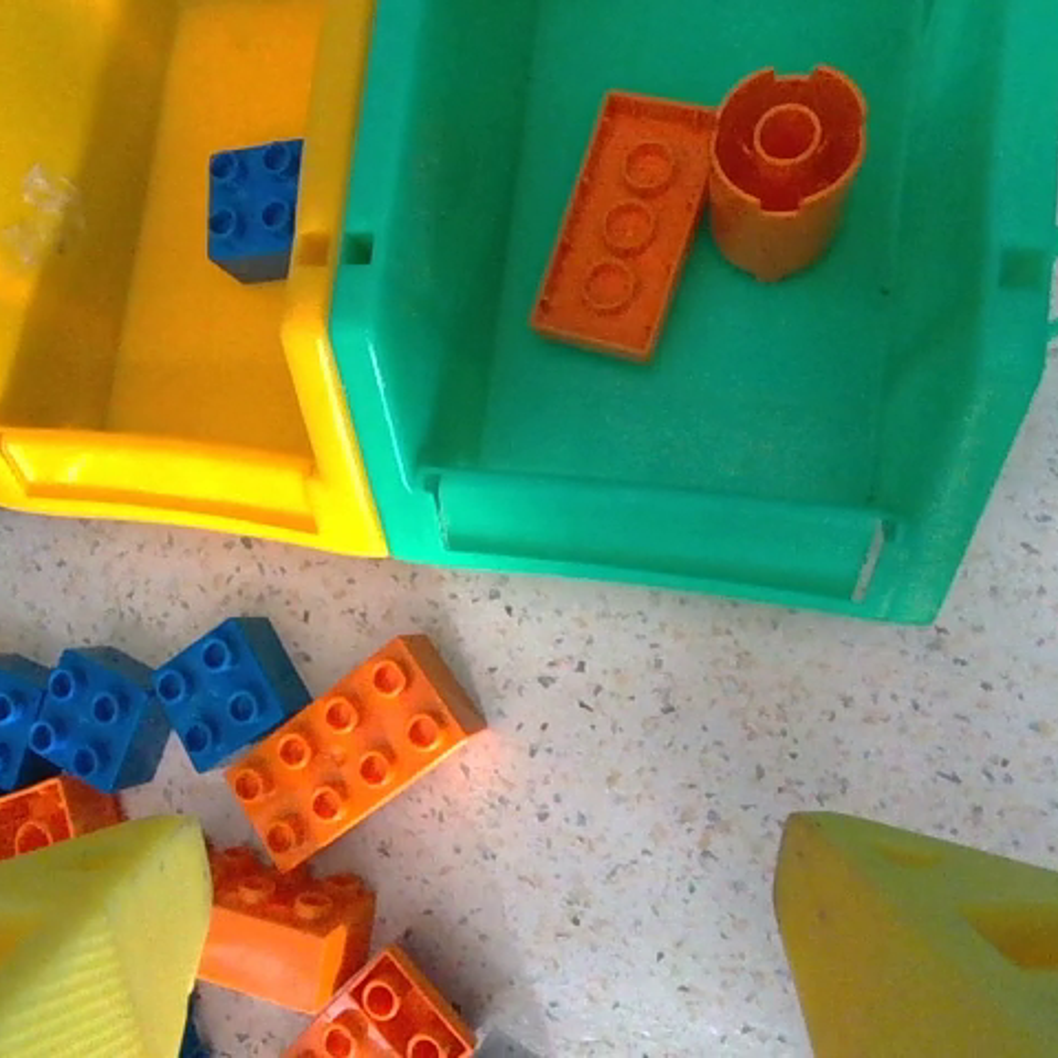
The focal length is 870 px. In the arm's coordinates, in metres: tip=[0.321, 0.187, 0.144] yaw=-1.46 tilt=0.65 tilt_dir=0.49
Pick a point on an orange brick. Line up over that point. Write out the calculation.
Orange brick: at (642, 186)
Where the gripper would land: (631, 739)
Offset right in the picture ≈ 0.010 m
Offset up in the picture ≈ 0.137 m
Picture right, in the arm's axes = (cos(yaw), sin(yaw)) = (cos(-1.46), sin(-1.46)) = (0.111, -0.994)
Picture up, in the arm's axes = (-sin(yaw), cos(yaw)) = (0.994, 0.111)
Move = offset right × picture right + offset up × picture up = 0.010 × (0.111, -0.994) + 0.137 × (0.994, 0.111) = (0.137, 0.005) m
New position = tip + move = (0.321, 0.187) + (0.137, 0.005) = (0.458, 0.192) m
Distance to move = √(0.137² + 0.005²) = 0.137 m
Lined up to begin with (within 0.02 m)? 0.137 ≥ 0.02, so no
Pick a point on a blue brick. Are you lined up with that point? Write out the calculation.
Blue brick: at (232, 684)
Where the gripper would land: (631, 739)
Offset right in the picture ≈ -0.104 m
Offset up in the picture ≈ 0.015 m
Picture right, in the arm's axes = (cos(yaw), sin(yaw)) = (cos(-1.46), sin(-1.46)) = (0.111, -0.994)
Picture up, in the arm's axes = (-sin(yaw), cos(yaw)) = (0.994, 0.111)
Move = offset right × picture right + offset up × picture up = -0.104 × (0.111, -0.994) + 0.015 × (0.994, 0.111) = (0.003, 0.105) m
New position = tip + move = (0.321, 0.187) + (0.003, 0.105) = (0.324, 0.292) m
Distance to move = √(0.003² + 0.105²) = 0.105 m
Lined up (within 0.02 m)? 0.105 ≥ 0.02, so no
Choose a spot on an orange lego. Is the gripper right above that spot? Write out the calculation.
Orange lego: at (397, 715)
Where the gripper would land: (631, 739)
Offset right in the picture ≈ -0.056 m
Offset up in the picture ≈ 0.007 m
Picture right, in the arm's axes = (cos(yaw), sin(yaw)) = (cos(-1.46), sin(-1.46)) = (0.111, -0.994)
Picture up, in the arm's axes = (-sin(yaw), cos(yaw)) = (0.994, 0.111)
Move = offset right × picture right + offset up × picture up = -0.056 × (0.111, -0.994) + 0.007 × (0.994, 0.111) = (0.001, 0.056) m
New position = tip + move = (0.321, 0.187) + (0.001, 0.056) = (0.322, 0.243) m
Distance to move = √(0.001² + 0.056²) = 0.056 m
Lined up (within 0.02 m)? 0.056 ≥ 0.02, so no
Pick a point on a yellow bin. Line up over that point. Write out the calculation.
Yellow bin: at (45, 303)
Where the gripper would land: (631, 739)
Offset right in the picture ≈ -0.151 m
Offset up in the picture ≈ 0.118 m
Picture right, in the arm's axes = (cos(yaw), sin(yaw)) = (cos(-1.46), sin(-1.46)) = (0.111, -0.994)
Picture up, in the arm's axes = (-sin(yaw), cos(yaw)) = (0.994, 0.111)
Move = offset right × picture right + offset up × picture up = -0.151 × (0.111, -0.994) + 0.118 × (0.994, 0.111) = (0.101, 0.163) m
New position = tip + move = (0.321, 0.187) + (0.101, 0.163) = (0.422, 0.350) m
Distance to move = √(0.101² + 0.163²) = 0.192 m
Lined up to begin with (within 0.02 m)? 0.192 ≥ 0.02, so no
